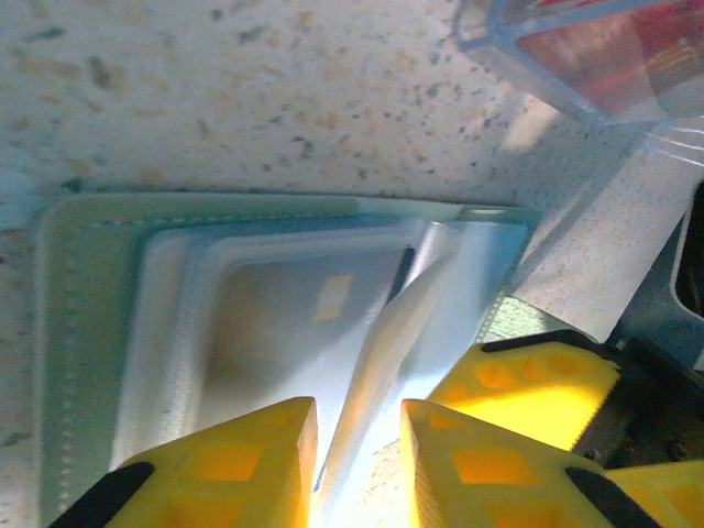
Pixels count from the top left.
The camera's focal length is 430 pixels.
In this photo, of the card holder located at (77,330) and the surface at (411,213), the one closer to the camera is the card holder located at (77,330).
